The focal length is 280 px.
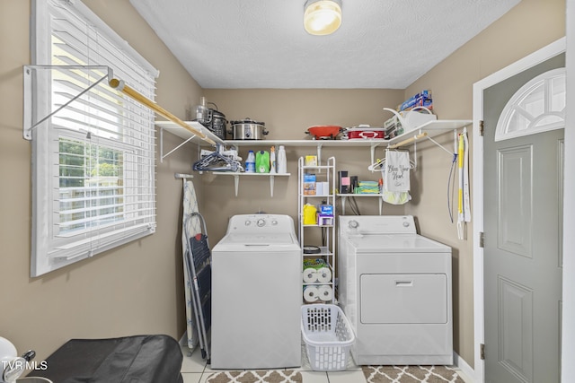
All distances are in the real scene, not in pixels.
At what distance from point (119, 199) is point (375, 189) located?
88.0 inches

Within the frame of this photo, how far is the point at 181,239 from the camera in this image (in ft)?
7.71

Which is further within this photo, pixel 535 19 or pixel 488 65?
pixel 488 65

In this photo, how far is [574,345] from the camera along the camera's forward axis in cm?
60

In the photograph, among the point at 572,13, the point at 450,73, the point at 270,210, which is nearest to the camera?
the point at 572,13

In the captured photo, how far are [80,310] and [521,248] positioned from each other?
2.27 m

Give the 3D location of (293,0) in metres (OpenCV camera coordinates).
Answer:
(0.03, -1.09, 1.57)

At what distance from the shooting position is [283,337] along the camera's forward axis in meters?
2.07

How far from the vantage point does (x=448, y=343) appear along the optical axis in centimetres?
211

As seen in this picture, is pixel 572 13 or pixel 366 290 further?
pixel 366 290

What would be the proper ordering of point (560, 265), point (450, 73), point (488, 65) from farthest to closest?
point (450, 73) → point (488, 65) → point (560, 265)

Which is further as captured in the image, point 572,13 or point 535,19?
point 535,19

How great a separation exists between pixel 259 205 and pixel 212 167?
759 millimetres

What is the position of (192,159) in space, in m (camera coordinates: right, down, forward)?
(-0.92, -0.31, 2.69)

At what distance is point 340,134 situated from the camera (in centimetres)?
286

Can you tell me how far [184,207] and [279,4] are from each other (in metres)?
1.61

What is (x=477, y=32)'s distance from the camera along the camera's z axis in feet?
6.22

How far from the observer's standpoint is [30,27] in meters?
0.95

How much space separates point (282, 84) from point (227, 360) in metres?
2.53

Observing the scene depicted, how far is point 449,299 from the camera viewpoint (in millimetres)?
2098

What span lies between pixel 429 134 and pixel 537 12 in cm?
101

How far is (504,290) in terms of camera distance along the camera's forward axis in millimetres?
1714

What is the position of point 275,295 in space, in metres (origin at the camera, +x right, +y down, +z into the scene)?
(-0.09, 0.77, 2.06)
